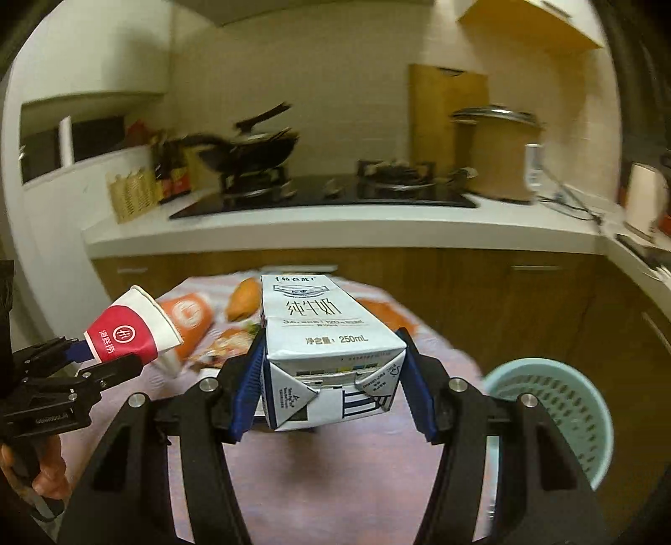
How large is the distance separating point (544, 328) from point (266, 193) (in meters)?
0.83

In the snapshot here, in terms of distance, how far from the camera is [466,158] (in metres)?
0.56

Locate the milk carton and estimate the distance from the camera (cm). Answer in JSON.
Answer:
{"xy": [323, 331], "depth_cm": 10.6}

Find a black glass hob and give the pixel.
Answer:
(323, 195)

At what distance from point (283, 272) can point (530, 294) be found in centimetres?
54.7

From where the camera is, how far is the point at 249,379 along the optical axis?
8.5cm

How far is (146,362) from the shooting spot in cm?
14.7

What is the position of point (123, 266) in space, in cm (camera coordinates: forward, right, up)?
(53.1, -57.4, 1.6)

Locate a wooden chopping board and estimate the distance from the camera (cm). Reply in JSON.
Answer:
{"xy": [436, 113], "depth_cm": 74.6}

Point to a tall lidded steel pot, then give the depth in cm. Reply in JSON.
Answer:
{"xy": [499, 155], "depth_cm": 48.0}

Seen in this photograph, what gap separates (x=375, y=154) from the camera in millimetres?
889

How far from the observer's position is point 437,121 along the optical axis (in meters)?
0.76

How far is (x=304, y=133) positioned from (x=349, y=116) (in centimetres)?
18.0

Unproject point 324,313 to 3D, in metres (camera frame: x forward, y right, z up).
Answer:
(0.128, -0.005, -0.021)

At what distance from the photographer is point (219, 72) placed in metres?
0.74

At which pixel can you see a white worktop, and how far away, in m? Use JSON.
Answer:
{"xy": [336, 229], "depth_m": 0.428}

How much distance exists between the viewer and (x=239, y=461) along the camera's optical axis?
18.8cm

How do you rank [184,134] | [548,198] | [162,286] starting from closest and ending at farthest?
[162,286], [548,198], [184,134]

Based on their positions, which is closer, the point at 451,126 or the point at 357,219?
the point at 357,219

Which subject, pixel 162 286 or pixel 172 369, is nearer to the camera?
pixel 172 369

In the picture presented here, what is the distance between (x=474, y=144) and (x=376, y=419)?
62.6 cm

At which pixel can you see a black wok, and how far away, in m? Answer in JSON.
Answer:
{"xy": [256, 151], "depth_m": 0.575}

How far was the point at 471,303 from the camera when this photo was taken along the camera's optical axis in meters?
0.49
